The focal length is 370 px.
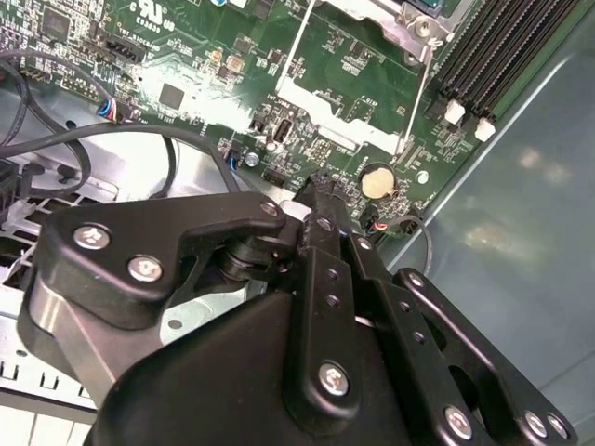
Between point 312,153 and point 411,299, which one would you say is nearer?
point 411,299

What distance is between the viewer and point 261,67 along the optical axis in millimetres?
184

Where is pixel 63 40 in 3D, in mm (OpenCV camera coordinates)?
(-111, -87, 174)

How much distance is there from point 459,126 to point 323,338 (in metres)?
0.174

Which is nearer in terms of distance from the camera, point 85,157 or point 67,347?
point 67,347

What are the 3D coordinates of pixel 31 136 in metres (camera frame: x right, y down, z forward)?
(-0.153, -0.049, 0.210)

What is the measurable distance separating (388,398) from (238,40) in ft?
0.543

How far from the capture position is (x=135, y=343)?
6.7cm

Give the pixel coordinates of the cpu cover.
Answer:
(344, 125)

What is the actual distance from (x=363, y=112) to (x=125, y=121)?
0.415ft

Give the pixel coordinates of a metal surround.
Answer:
(414, 24)

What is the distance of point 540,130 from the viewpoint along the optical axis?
185mm

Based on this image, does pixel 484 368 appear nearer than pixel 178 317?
Yes

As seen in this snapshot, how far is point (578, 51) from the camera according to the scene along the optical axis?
173mm

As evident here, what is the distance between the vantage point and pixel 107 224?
2.92 inches

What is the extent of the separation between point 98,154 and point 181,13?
100 mm

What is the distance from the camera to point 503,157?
0.197 metres

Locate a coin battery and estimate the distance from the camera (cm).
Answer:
[377, 179], 21.3 cm

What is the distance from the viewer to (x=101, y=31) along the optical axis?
0.173m

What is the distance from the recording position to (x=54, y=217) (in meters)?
0.069
